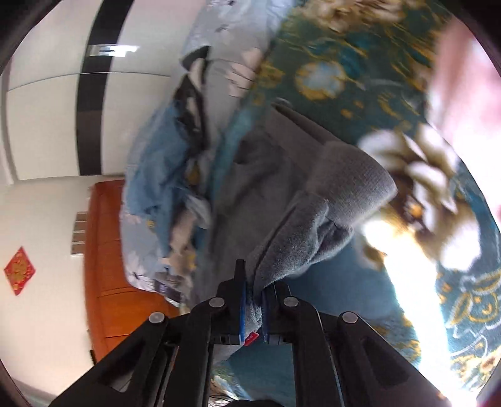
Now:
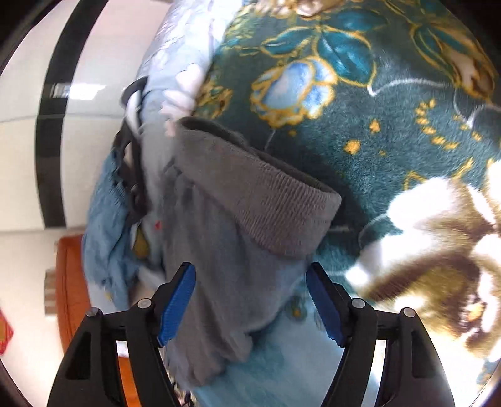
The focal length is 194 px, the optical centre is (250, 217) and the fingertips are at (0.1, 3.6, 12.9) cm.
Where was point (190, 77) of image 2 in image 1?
[252, 56]
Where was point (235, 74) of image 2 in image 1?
[286, 61]
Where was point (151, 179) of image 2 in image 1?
[213, 125]
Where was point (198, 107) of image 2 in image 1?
[257, 78]
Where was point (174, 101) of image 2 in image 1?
[238, 71]
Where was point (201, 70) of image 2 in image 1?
[261, 53]
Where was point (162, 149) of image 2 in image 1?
[227, 104]
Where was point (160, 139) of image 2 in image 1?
[225, 97]
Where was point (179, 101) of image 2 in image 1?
[242, 72]
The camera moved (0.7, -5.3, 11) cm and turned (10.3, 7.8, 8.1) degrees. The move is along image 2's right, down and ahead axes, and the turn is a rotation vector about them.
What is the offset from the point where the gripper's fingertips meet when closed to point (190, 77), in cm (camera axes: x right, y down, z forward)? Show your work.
Same point in image 1: (252, 56)
Lens distortion: too large to triangulate
Depth ~ 20.6 cm
Right of the camera ~ -8.3 cm
Down from the camera ~ -19.4 cm
From the fingertips = (right, down, depth) - fingertips = (-8.3, -19.4, 20.6) - (0.1, 3.6, 12.9) = (-8.4, -23.0, 7.7) cm
Would the fingertips close on that exact spot? no
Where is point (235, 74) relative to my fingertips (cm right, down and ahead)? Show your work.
Same point in image 1: (286, 61)
Lens distortion: too large to triangulate
Depth ~ 17.6 cm
Right of the camera ~ -1.7 cm
Down from the camera ~ -16.3 cm
From the fingertips = (right, down, depth) - fingertips = (-1.7, -16.3, 17.6) - (0.1, 3.6, 12.9) = (-1.8, -19.9, 4.7) cm
Would the fingertips close on that exact spot? no
